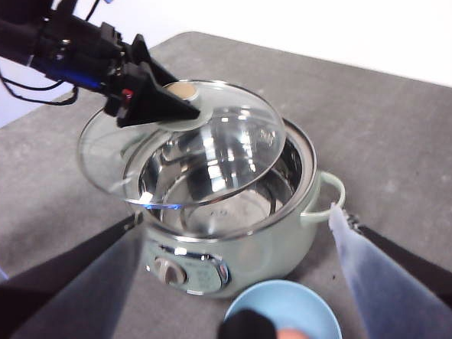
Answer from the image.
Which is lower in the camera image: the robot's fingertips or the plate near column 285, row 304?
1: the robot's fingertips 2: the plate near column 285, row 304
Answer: 2
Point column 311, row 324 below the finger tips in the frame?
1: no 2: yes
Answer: 2
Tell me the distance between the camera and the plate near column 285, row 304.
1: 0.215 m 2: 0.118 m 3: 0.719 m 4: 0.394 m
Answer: 4
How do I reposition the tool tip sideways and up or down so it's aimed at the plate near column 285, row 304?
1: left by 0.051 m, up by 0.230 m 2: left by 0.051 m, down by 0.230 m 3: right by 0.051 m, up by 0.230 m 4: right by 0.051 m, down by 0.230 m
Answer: 4
